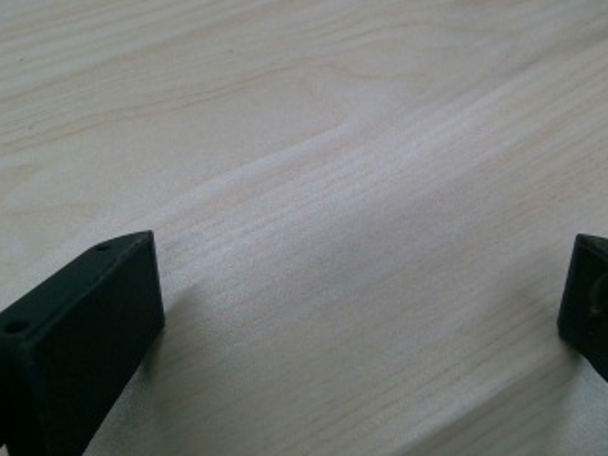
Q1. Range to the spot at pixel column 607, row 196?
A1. 113 mm

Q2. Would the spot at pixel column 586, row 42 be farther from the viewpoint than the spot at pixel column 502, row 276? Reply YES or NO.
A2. YES

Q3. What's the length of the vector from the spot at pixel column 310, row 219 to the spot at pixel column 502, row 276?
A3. 53 mm

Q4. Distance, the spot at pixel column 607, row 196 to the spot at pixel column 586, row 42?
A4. 62 mm

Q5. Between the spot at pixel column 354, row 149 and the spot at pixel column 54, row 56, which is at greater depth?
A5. The spot at pixel column 54, row 56

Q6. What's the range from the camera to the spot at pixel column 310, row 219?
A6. 115 mm

